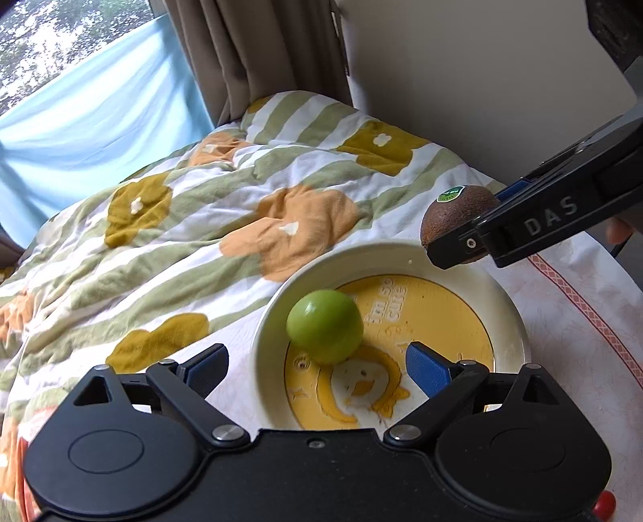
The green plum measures 2.1 in across.
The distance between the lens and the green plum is 7.7 in.
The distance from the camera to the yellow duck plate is 7.2 in.
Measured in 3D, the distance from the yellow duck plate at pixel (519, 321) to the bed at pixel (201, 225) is 25.0 in.
